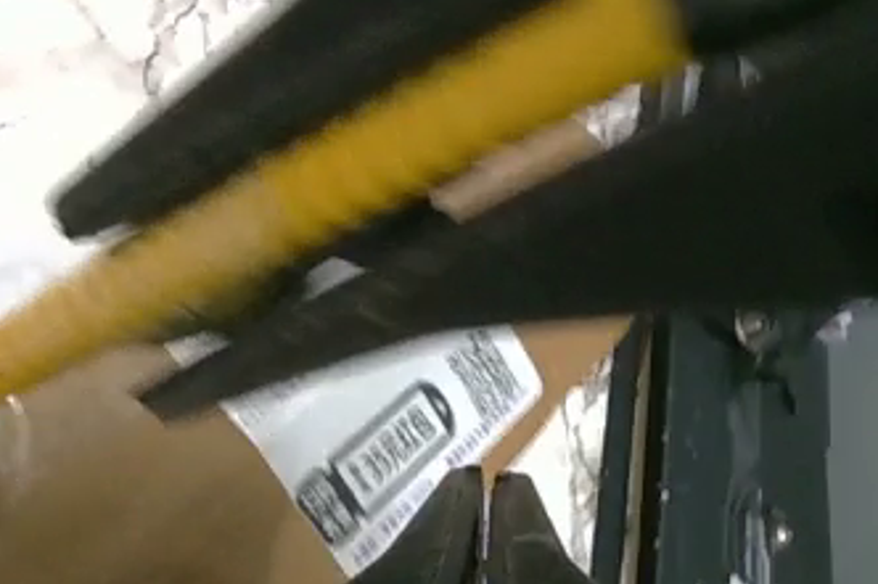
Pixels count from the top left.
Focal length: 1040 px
Input: hmm, the yellow ribbed stick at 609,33... left of my hand or right?
Output: Right
Input: hmm, the white shipping label... left of my hand or right?
Output: Left
Input: Need depth of the white shipping label from the camera. In mm, please. No need to be exact.
Output: 194 millimeters
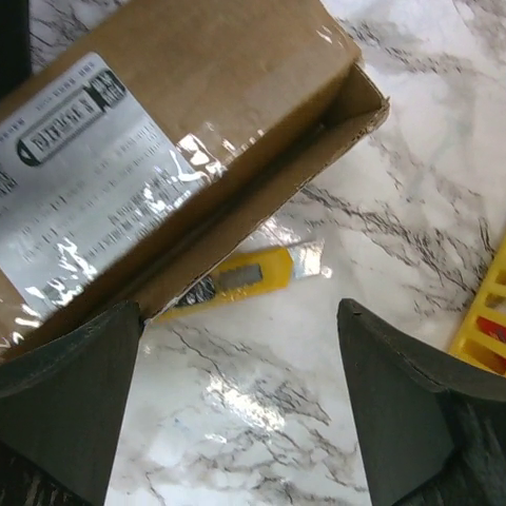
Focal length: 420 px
Input: hmm, the box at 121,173... left of my hand or right?
Output: Left
Input: hmm, the white shipping label... left of my hand or right?
Output: Left
Input: Need depth of the white shipping label from the camera. In mm, please. No need to be exact.
Output: 141 millimeters
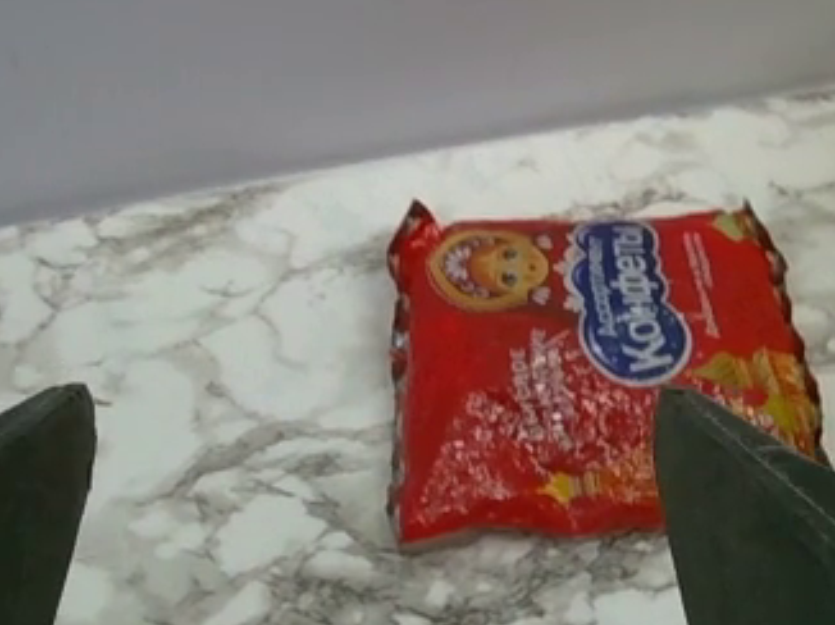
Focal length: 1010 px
Input: hmm, the red snack bag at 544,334... left of my hand or right?
Output: Right
Input: Need depth of the red snack bag from the camera. In mm, please. No need to be exact.
Output: 551 millimeters
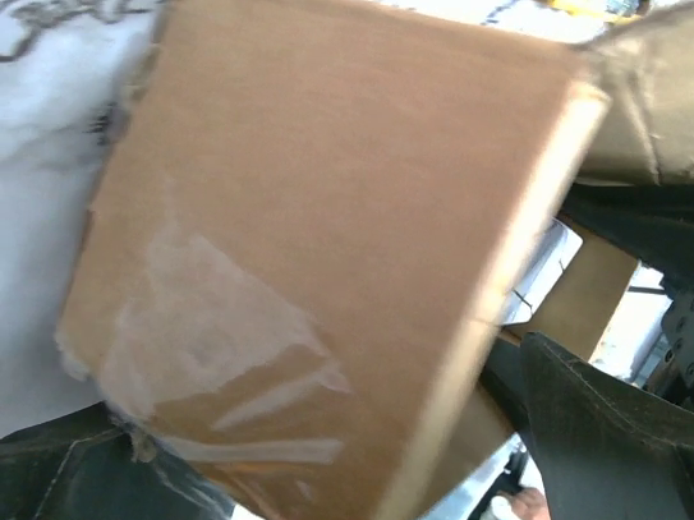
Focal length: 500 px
Input: Need depth of the box at 339,174 from the camera. In mm, please. No need to be exact.
Output: 72 millimeters
